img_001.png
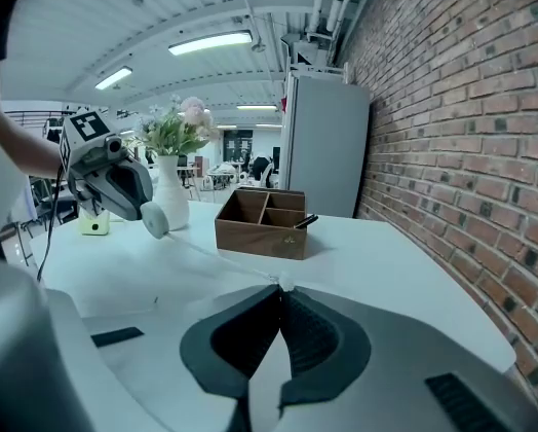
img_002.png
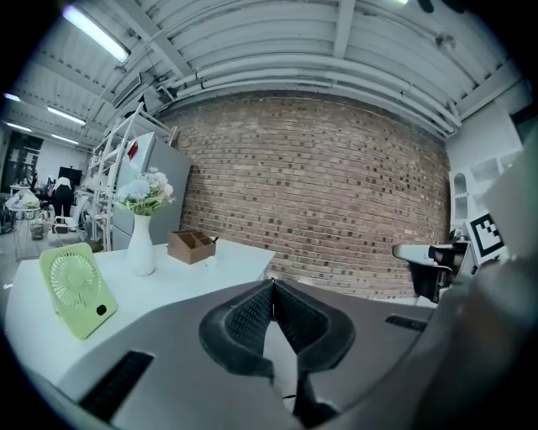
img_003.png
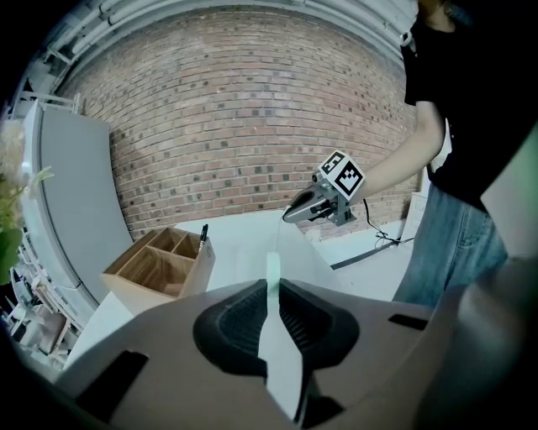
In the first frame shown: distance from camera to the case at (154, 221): 6.9 in
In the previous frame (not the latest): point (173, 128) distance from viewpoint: 50.5 in
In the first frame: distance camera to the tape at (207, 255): 12.7 in
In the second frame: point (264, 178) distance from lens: 45.6 in
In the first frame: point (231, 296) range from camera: 8.8 in
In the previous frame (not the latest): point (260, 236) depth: 45.4 in
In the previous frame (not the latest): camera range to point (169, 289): 11.7 in
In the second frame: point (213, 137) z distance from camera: 49.9 in
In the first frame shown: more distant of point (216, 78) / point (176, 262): point (216, 78)
